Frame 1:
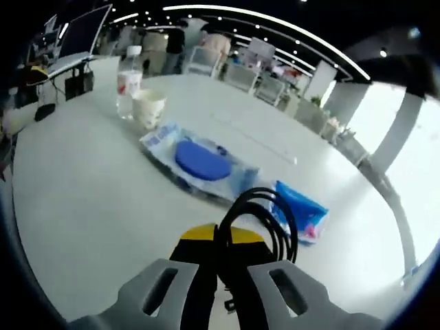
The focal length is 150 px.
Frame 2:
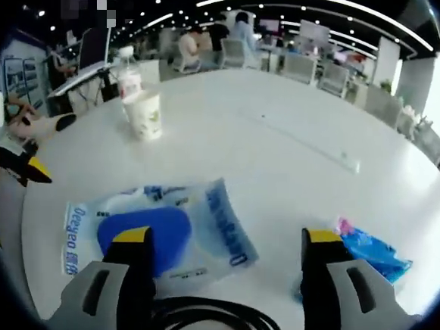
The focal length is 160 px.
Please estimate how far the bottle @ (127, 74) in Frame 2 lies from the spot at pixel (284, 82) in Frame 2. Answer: Straight line: 65.4 centimetres.
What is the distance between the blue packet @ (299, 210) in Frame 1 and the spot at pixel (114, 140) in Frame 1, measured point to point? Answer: About 36.9 centimetres, straight-line.
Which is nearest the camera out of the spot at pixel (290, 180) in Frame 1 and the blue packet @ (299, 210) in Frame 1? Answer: The blue packet @ (299, 210) in Frame 1, I think.
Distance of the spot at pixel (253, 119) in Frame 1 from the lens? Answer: 53.4 centimetres.
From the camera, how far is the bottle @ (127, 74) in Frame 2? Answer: Depth: 24.6 centimetres.
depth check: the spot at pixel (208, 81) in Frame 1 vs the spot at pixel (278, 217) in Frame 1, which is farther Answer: The spot at pixel (208, 81) in Frame 1 lies farther out.
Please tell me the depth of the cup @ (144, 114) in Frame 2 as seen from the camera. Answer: Somewhere near 23.4 centimetres.
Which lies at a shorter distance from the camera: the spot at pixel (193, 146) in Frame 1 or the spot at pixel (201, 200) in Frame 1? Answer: That would be the spot at pixel (201, 200) in Frame 1.
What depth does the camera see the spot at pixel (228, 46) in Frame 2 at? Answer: The camera is 190.1 centimetres from the spot at pixel (228, 46) in Frame 2.
